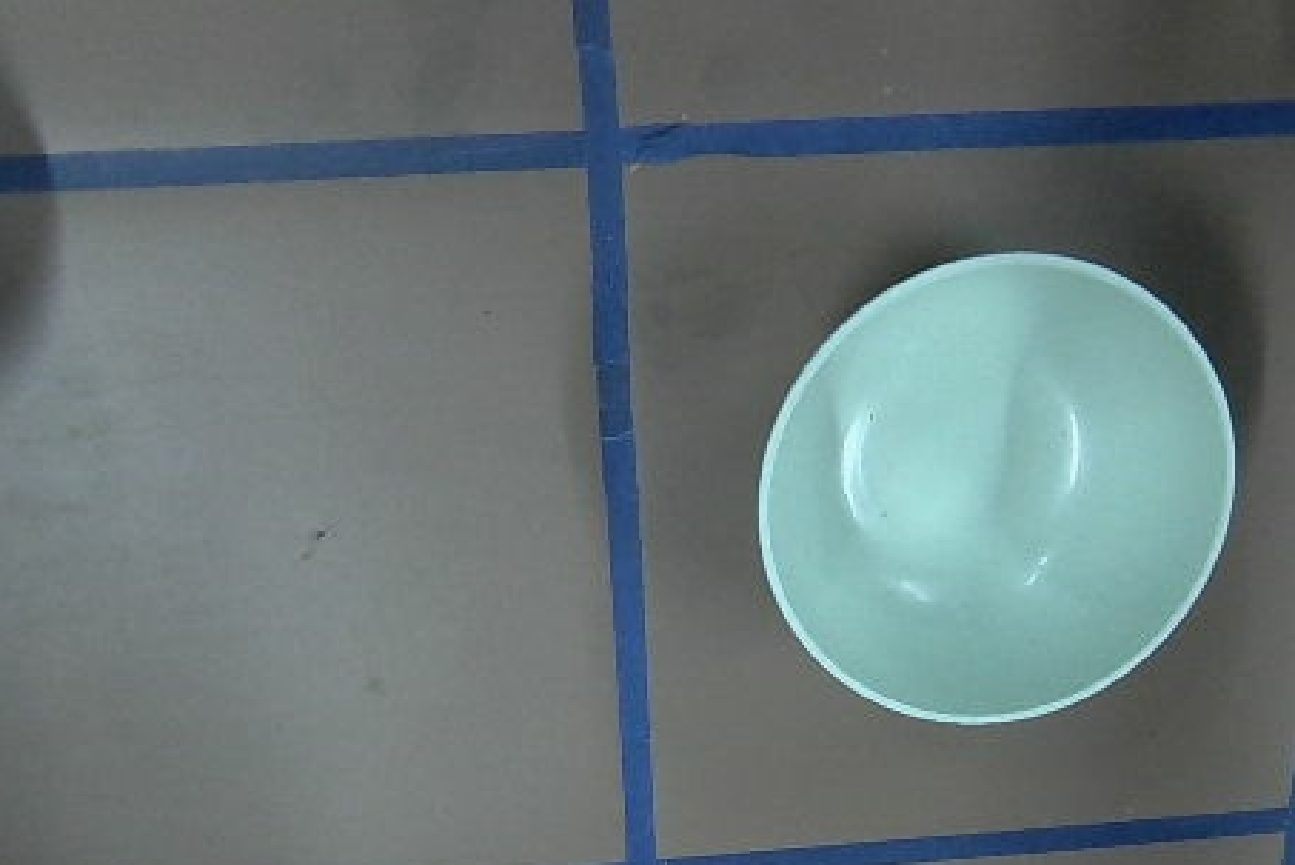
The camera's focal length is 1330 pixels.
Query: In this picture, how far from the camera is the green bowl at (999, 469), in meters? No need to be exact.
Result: The camera is 0.41 m from the green bowl at (999, 469).
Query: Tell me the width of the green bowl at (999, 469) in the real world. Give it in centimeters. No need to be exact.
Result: I'd estimate 13 cm.
